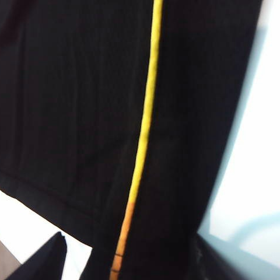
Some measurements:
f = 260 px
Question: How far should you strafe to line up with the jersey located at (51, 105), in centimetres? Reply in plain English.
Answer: Measured left/right from the fingertips, the jersey located at (51, 105) sits 5.9 cm to the left.

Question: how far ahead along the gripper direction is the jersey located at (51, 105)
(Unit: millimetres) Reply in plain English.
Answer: The approach-axis offset between the TCP and the jersey located at (51, 105) is 94 mm.

